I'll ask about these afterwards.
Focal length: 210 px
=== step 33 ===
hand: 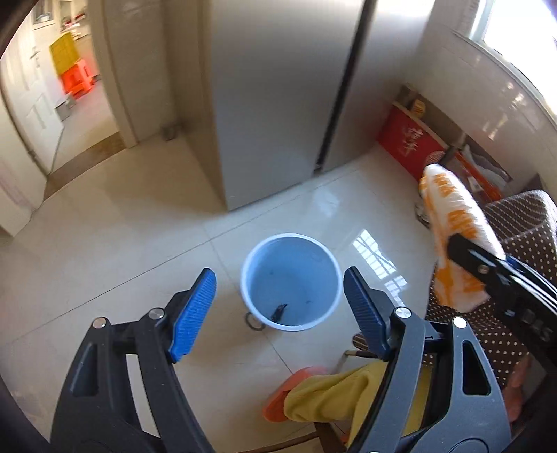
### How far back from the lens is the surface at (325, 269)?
Approx. 56.8 cm

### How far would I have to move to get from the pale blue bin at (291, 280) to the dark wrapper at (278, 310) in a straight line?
Approx. 11.2 cm

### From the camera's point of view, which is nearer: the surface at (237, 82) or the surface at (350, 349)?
The surface at (237, 82)

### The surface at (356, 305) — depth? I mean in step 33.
Approx. 9.5 cm

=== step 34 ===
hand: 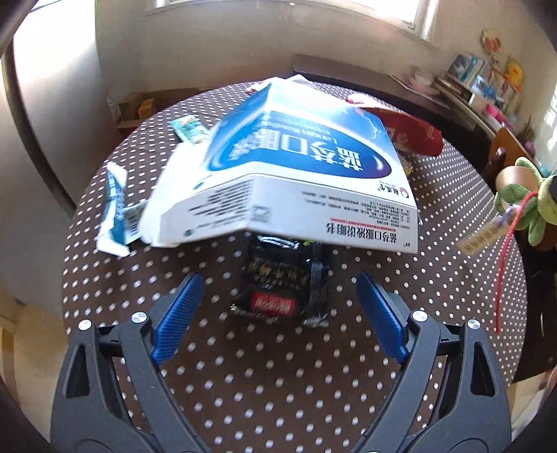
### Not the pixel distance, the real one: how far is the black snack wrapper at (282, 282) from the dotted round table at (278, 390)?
Approx. 6.3 cm

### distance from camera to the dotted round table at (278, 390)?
Approx. 8.6 cm

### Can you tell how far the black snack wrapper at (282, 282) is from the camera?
Approx. 11.7 cm

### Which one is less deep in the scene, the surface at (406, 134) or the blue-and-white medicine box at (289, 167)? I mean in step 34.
The blue-and-white medicine box at (289, 167)

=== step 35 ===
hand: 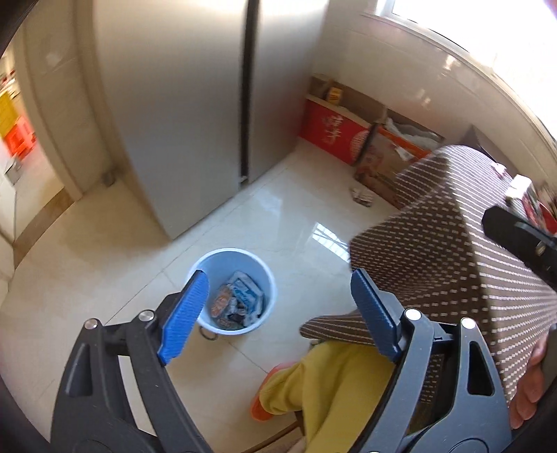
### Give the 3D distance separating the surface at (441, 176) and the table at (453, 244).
Approx. 12.9 cm

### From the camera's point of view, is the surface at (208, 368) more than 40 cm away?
Yes

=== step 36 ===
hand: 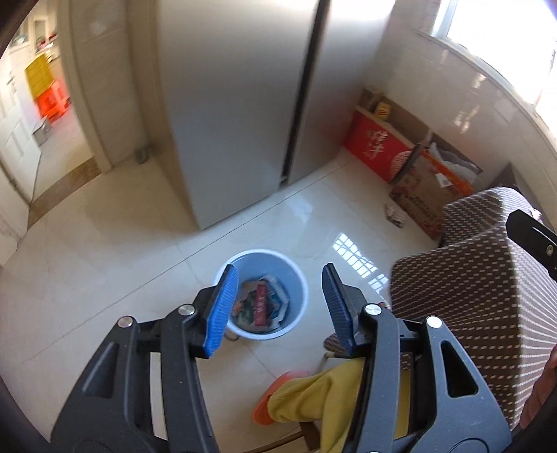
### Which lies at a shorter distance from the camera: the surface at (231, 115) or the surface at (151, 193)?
The surface at (231, 115)

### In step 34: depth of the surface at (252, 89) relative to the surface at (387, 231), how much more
Approx. 19.1 cm

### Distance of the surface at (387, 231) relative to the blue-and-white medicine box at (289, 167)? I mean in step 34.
Approx. 5.9 cm

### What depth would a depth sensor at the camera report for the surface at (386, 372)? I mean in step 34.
Approx. 9.2 cm

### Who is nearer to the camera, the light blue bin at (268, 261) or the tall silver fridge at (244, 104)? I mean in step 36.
The tall silver fridge

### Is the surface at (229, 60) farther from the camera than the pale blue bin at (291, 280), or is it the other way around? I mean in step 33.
The pale blue bin at (291, 280)

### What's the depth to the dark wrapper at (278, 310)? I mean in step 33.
Approx. 65.9 cm

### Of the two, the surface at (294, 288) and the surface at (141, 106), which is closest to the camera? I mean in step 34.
The surface at (294, 288)

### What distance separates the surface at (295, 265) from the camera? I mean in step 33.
Approx. 66.9 cm

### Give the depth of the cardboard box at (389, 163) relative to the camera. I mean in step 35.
Approx. 101.1 cm

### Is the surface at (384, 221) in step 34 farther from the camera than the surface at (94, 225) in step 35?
No

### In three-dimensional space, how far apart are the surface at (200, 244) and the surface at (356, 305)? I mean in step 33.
Approx. 76.8 cm

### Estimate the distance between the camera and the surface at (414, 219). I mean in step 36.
Approx. 108.1 cm

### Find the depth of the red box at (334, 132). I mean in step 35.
Approx. 121.8 cm

